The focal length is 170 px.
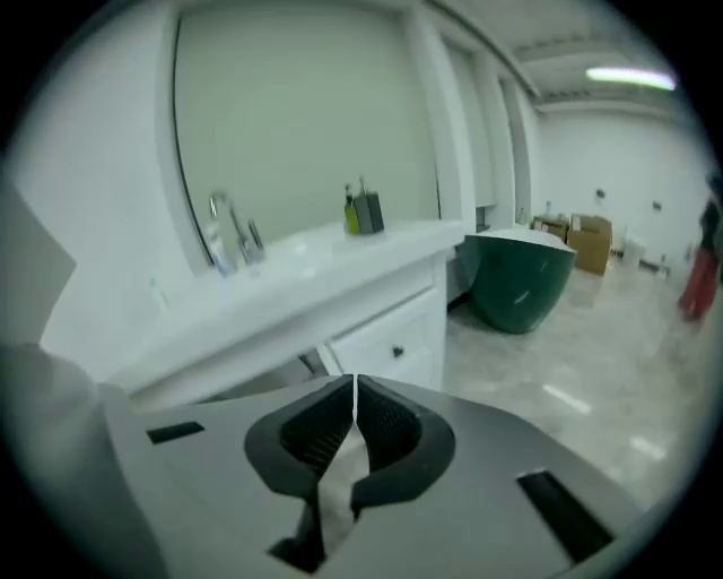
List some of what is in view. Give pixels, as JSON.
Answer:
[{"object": "dark green tub", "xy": [519, 278]}]

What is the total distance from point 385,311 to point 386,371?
0.537ft

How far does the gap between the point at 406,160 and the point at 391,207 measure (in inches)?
14.16

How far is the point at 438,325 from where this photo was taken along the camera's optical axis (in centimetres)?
45.7

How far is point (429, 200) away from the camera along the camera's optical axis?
116.0 cm

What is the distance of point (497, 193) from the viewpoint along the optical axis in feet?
4.89

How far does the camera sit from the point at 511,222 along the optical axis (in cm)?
151.5

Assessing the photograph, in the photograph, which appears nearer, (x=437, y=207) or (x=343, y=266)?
(x=343, y=266)

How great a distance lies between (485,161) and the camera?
126.4cm

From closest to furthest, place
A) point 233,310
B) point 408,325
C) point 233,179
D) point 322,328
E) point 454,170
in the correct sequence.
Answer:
point 233,310, point 322,328, point 408,325, point 233,179, point 454,170

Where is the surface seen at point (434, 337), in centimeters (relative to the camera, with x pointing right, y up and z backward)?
(21.3, -13.0, -46.6)

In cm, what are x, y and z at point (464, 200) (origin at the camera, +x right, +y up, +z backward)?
(78.2, 69.9, -107.7)

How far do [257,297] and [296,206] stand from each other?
0.75 metres

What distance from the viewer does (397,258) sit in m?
0.31

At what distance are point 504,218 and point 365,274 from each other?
2.27 metres

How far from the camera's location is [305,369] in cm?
32.6

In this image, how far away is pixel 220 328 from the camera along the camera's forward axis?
0.20m

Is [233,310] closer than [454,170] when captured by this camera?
Yes
